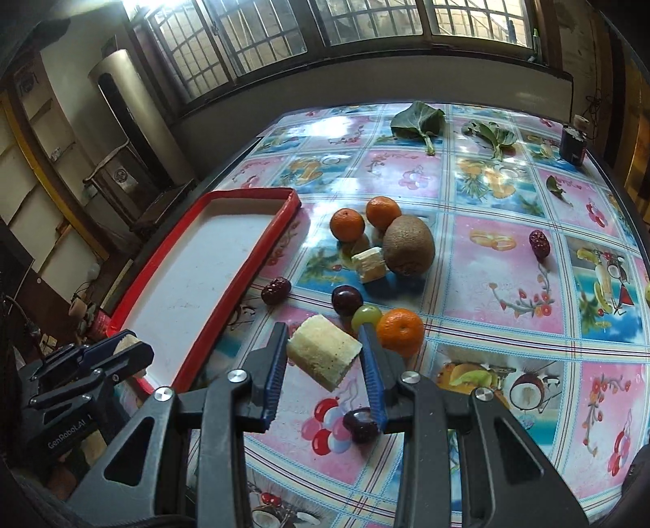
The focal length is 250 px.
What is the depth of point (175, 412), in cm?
6.0
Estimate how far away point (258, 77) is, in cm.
121.0
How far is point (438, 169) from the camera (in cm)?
30.5
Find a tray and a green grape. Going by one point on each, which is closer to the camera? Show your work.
Tray: at (183, 295), depth ≈ 28.6 cm
Green grape: at (366, 314), depth ≈ 18.6 cm
Depths: 18.6 < 28.6
Closer to the camera: green grape
